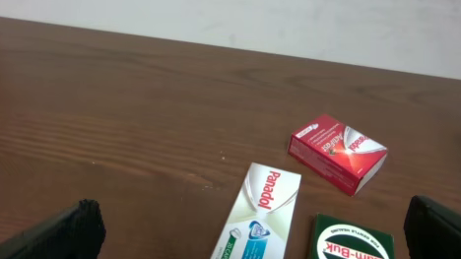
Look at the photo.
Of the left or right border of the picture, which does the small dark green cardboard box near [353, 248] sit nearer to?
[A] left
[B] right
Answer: B
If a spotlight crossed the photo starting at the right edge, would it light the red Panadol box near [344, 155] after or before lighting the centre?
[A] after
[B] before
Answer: B
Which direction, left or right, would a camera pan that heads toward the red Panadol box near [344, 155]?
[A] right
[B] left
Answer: A
